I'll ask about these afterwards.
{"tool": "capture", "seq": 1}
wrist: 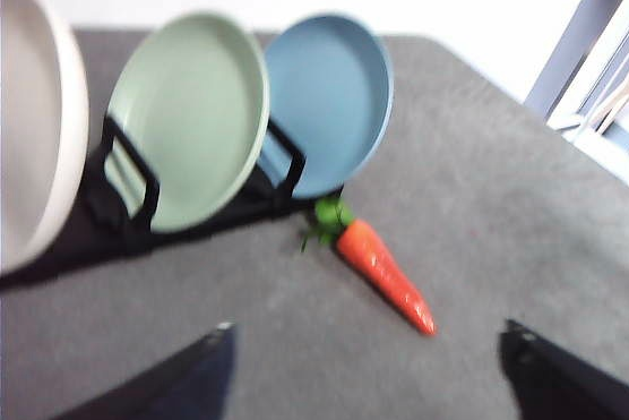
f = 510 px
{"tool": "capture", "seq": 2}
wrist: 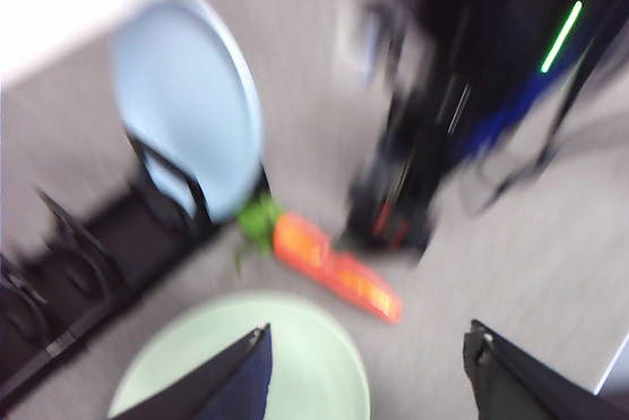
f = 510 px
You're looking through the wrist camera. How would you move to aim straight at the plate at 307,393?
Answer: 5.2 cm left, 20.0 cm down
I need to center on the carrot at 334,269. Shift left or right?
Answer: Left
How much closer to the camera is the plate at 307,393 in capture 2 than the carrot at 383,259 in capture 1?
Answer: 10.5 cm
